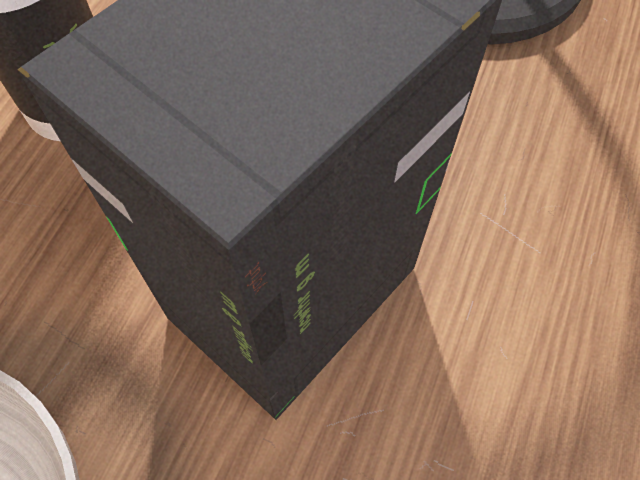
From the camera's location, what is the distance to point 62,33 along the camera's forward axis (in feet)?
0.905

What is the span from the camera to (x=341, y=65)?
0.468 feet

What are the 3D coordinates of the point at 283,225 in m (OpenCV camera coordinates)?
(-0.008, -0.003, 0.137)

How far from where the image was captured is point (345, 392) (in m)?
0.272

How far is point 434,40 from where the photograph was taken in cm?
14.6

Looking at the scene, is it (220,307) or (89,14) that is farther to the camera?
(89,14)

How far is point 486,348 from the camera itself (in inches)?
11.07

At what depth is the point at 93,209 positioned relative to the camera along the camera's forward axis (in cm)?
31.2

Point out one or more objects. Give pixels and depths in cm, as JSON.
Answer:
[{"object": "box", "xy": [266, 159], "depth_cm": 13.1}]

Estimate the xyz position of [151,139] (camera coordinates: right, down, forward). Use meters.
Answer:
(-0.035, -0.021, 0.133)

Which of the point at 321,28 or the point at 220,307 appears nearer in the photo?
the point at 321,28

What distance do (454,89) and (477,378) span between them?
0.483 ft

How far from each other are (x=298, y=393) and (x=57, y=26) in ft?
0.608

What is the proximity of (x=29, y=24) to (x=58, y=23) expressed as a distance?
0.012 metres

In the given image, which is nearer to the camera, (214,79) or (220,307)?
(214,79)

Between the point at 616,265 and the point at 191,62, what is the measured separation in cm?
23.5

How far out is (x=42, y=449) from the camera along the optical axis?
0.244 metres

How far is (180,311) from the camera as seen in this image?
237 millimetres
